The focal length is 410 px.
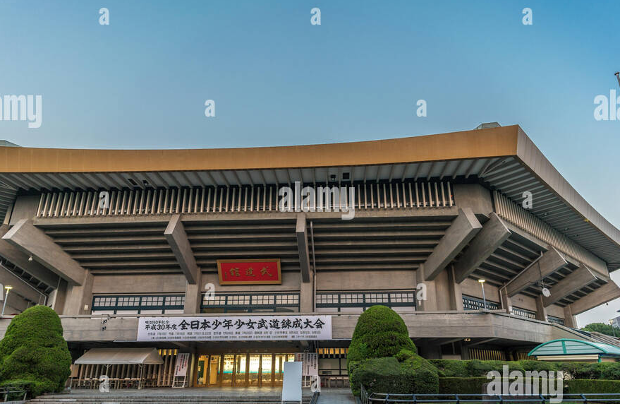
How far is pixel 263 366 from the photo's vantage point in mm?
26600

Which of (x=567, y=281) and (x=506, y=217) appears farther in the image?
(x=567, y=281)

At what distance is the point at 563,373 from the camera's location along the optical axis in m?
16.9

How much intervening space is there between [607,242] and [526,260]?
1235cm

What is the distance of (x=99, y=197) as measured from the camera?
90.8ft

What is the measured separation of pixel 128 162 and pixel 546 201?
2830cm

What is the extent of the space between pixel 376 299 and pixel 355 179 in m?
8.73

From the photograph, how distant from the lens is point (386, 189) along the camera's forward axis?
27.0m

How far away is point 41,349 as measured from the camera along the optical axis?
18626mm

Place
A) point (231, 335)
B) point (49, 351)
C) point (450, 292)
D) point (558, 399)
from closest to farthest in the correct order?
point (558, 399)
point (49, 351)
point (231, 335)
point (450, 292)

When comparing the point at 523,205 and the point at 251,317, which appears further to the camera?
the point at 523,205

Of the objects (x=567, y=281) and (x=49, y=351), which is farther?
(x=567, y=281)

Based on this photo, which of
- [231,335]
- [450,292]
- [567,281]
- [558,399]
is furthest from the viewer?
[567,281]

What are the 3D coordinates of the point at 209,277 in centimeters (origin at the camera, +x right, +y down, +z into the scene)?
(-731, 552, 2957)

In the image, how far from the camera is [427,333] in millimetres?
23099

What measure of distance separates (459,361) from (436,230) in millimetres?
10710

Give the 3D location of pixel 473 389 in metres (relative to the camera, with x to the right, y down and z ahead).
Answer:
(6.55, 7.48, 15.67)

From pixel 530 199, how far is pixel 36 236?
33.4 metres

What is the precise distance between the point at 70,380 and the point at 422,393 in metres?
23.1

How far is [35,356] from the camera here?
720 inches

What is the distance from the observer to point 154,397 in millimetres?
18817

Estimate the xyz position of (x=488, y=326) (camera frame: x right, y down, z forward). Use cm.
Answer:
(1031, 719, 2290)

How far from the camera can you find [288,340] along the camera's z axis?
22982 millimetres
